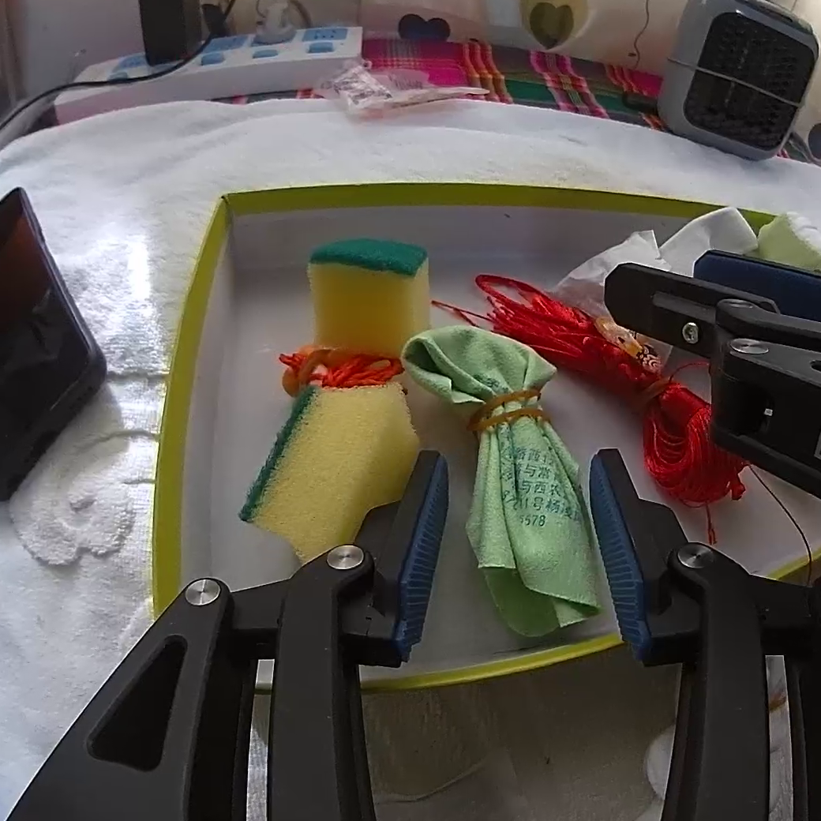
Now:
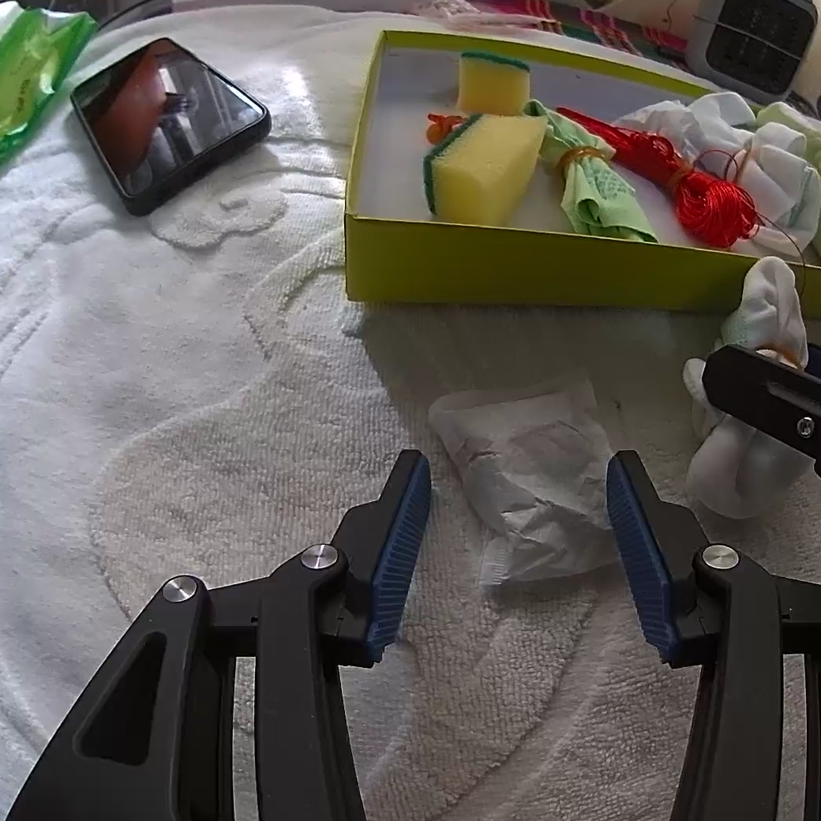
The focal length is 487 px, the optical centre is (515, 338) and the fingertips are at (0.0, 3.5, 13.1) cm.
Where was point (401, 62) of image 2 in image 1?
[259, 232]
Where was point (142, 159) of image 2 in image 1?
out of view
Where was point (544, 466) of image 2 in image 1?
out of view
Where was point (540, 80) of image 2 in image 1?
[458, 227]
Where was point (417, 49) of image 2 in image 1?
[276, 212]
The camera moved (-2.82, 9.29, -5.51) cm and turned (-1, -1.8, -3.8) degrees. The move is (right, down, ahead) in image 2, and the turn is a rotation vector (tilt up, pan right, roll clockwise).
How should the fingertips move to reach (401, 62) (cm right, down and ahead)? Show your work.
In image 1: (259, 232)
Lens distortion: too large to triangulate
Depth ~ 21.1 cm
Right of the camera ~ -5.7 cm
Down from the camera ~ -13.8 cm
Offset = (right, down, depth) - fingertips = (-5.7, -13.8, 21.1) - (0.0, 3.5, 13.1) = (-5.7, -17.3, 8.0) cm
Between the fingers? no
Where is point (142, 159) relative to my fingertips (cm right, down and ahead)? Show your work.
In image 1: out of view, so can't triangulate
Depth ~ 15.3 cm
Right of the camera ~ -16.0 cm
Down from the camera ~ -7.7 cm
Offset = (right, down, depth) - fingertips = (-16.0, -7.7, 15.3) - (0.0, 3.5, 13.1) = (-16.0, -11.2, 2.2) cm
Between the fingers? no
